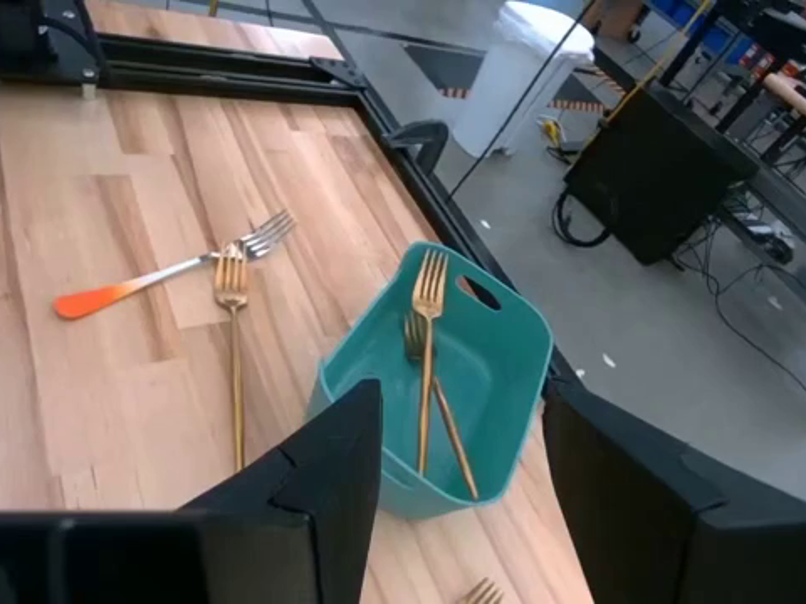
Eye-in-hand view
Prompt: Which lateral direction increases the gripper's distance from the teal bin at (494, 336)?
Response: Left.

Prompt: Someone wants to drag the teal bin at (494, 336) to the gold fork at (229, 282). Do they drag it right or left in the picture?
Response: Left.

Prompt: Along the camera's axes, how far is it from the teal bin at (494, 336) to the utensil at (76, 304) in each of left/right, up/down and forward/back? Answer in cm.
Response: Left 31.3 centimeters, up 2.8 centimeters and back 10.3 centimeters.

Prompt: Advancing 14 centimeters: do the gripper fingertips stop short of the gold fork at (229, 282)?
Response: Yes.

